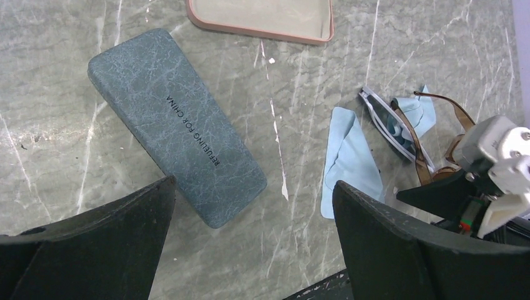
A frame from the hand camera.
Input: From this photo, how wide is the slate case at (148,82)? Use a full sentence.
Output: The real-world width of the slate case at (148,82) is close to 2.6 inches.
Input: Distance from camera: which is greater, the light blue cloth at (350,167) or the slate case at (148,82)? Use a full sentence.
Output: Of the light blue cloth at (350,167) and the slate case at (148,82), the one sitting further away is the light blue cloth.
